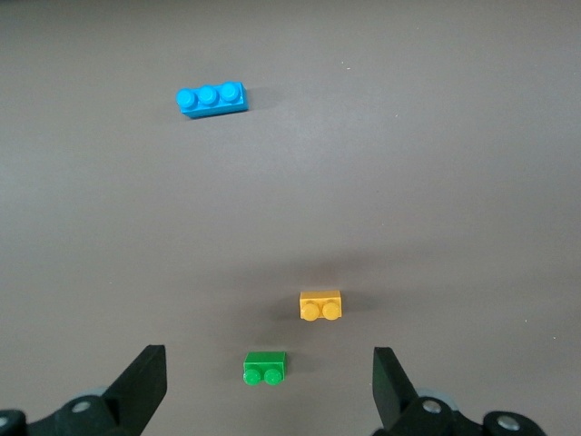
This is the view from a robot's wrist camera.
Query: How far away does the green two-stud brick @ (265, 368) sit from the point where this was shot in metres? Tell me briefly.
Result: Estimated at 0.54 meters.
Query: Check if the point at (459, 108) is closer to camera than the point at (241, 423).
Result: yes
Query: Can you tell how far the point at (546, 88) is from the camera in metres? Tell me briefly.
Result: Around 0.51 meters.
Query: What distance is the point at (182, 203) from the camera at in metres? Tell me briefly.
Result: The depth is 0.56 meters.
